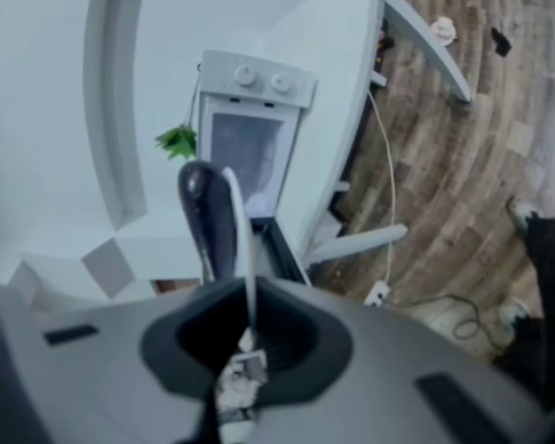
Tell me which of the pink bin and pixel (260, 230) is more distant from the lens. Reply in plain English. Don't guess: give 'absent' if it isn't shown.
absent
